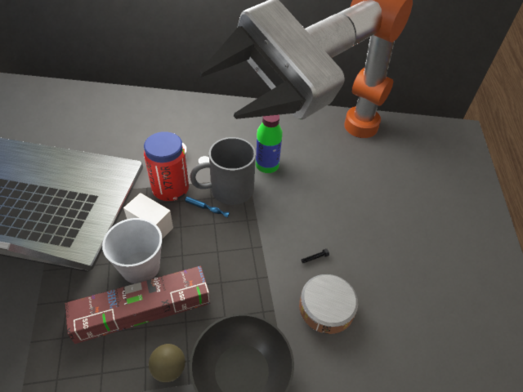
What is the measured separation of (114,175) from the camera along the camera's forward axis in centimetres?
82.0

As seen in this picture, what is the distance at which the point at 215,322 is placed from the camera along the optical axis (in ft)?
2.02

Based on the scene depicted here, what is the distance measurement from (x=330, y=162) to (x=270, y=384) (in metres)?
0.45

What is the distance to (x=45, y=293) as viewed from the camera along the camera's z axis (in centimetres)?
67.5

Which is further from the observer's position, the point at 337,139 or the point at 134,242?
the point at 337,139

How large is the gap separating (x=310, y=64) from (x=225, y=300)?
0.39 m

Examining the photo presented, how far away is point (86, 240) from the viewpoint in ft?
2.38

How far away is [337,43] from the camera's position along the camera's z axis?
0.50 meters

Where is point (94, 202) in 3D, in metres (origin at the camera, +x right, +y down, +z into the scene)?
(-0.294, 0.012, 0.775)

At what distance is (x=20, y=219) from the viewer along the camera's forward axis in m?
0.75

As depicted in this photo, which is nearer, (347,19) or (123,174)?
(347,19)

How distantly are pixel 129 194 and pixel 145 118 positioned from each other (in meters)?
0.21

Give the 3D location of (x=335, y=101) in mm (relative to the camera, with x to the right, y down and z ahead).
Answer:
(185, -237, 1105)

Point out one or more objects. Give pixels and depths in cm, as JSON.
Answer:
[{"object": "cup", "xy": [134, 249], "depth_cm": 71.8}, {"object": "mug", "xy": [228, 180], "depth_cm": 75.1}]

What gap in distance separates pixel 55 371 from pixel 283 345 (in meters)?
0.31

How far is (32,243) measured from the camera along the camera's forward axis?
71.6 cm

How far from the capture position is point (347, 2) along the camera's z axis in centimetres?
91.2

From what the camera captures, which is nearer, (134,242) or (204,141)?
(134,242)
